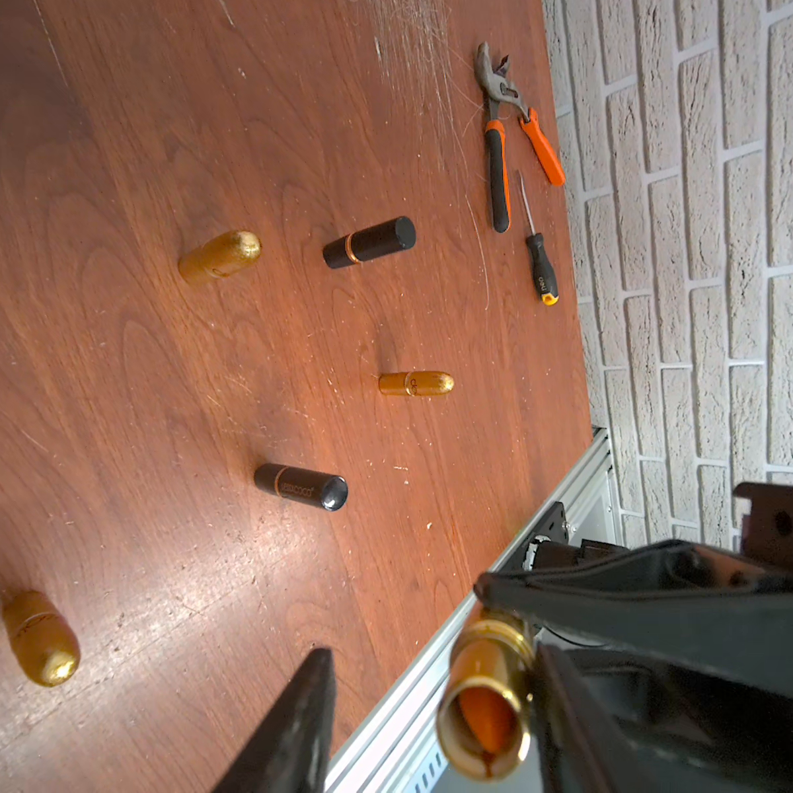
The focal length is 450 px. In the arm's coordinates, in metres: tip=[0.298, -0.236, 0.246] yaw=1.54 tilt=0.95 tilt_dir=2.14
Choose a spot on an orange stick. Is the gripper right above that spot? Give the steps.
Orange stick: at (484, 717)
Where the gripper would land: (438, 659)
Offset right in the picture: about 0.002 m
Offset up in the picture: about -0.009 m
Picture right, in the arm's axes = (cos(yaw), sin(yaw)) = (cos(1.54), sin(1.54)) = (0.031, 1.000)
Picture up, in the arm's axes = (-sin(yaw), cos(yaw)) = (-1.000, 0.031)
Move = offset right * picture right + offset up * picture up = 0.002 * (0.031, 1.000) + (-0.009) * (-1.000, 0.031) = (0.009, 0.002) m
New position = tip + move = (0.298, -0.236) + (0.009, 0.002) = (0.307, -0.234) m
Distance to move = sqrt(0.009^2 + 0.002^2) = 0.009 m
Lined up (within 0.02 m)? 0.009 < 0.02, so yes
